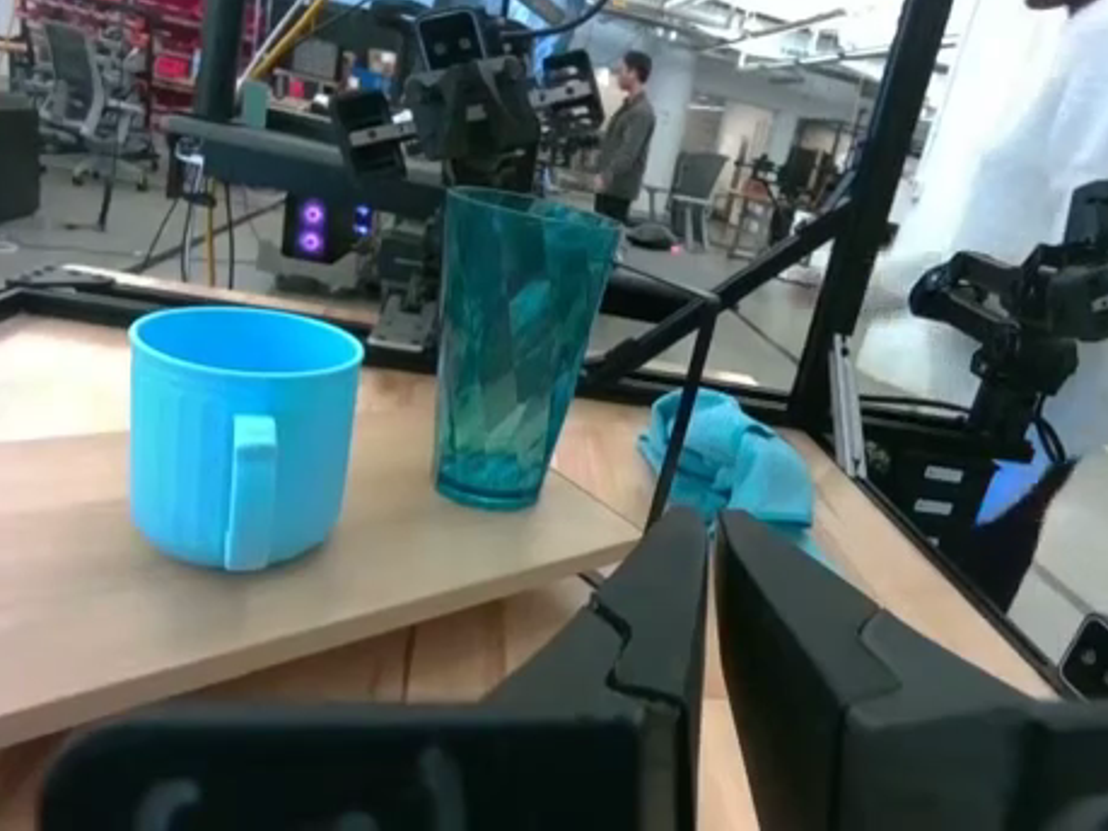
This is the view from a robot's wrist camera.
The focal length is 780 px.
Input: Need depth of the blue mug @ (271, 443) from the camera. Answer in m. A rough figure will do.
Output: Estimated at 0.29m.
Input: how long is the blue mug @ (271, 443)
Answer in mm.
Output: It's 115mm long.
